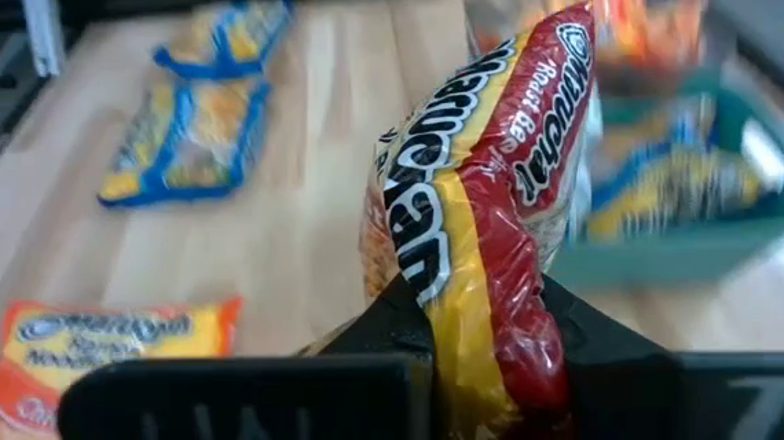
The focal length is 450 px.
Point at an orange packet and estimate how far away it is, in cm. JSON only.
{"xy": [65, 341], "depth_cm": 23.9}
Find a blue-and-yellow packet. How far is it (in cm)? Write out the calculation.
Pixel: (220, 48)
Edges: (163, 45), (279, 35)
Span in pixels = √((279 - 163)² + (45 - 35)²) = 116 px
Physical span ≈ 11.9 cm
Depth = focal length · physical span / span in pixels = 450 · 11.9 / 116 = 46.2 cm
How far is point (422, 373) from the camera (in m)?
0.045
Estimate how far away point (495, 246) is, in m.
0.072
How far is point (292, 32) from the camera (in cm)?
52.6
